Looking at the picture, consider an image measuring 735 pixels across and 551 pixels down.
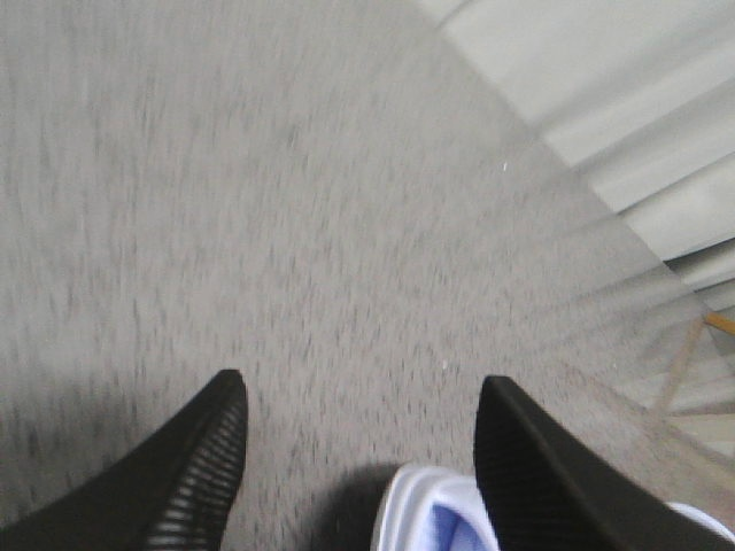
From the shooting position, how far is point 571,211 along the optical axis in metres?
0.569

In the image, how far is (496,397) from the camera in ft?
0.336

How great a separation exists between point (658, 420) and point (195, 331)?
1.539 feet

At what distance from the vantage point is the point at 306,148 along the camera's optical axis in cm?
27.4

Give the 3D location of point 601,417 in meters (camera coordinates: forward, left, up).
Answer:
(0.417, -0.170, -0.120)

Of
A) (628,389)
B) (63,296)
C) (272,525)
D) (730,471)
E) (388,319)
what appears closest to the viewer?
(63,296)

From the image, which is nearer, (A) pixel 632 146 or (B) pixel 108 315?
(B) pixel 108 315

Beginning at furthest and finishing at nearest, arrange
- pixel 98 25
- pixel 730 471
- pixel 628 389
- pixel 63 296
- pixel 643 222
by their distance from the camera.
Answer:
pixel 643 222 > pixel 730 471 > pixel 628 389 > pixel 98 25 > pixel 63 296

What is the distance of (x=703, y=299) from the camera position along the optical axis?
0.924m

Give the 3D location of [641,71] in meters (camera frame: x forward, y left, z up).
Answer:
(0.542, -0.259, 0.172)

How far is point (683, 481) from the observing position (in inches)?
19.47

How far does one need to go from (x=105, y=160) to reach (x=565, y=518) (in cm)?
17.3

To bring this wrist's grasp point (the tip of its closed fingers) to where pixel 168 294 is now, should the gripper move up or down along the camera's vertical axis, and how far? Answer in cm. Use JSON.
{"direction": "up", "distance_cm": 1.9}

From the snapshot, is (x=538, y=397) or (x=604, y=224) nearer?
(x=538, y=397)

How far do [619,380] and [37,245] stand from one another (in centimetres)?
45.2

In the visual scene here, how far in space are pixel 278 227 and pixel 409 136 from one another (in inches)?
6.07

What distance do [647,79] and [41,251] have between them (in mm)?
550

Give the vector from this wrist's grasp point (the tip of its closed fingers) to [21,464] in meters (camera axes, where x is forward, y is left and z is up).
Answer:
(0.022, 0.083, -0.018)

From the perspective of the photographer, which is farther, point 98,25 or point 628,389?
point 628,389

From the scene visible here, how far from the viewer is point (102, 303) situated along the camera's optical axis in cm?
16.9

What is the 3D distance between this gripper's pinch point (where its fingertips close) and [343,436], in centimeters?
11.1

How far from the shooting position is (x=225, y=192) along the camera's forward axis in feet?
0.733

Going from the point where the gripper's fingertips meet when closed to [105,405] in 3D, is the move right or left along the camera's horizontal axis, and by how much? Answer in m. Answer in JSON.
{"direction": "left", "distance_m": 0.072}

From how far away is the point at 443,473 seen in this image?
21.4 centimetres

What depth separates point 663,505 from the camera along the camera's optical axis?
7.4 centimetres

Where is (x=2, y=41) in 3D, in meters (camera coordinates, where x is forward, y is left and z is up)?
(0.175, 0.112, 0.065)

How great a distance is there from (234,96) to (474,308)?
0.604 feet
